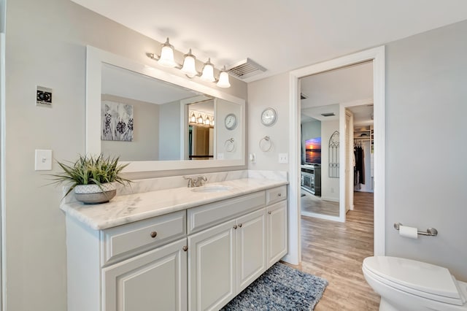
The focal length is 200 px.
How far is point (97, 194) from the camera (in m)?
1.12
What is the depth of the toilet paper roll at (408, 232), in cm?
159.8
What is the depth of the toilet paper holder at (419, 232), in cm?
156.5
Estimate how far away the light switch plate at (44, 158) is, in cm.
113.9
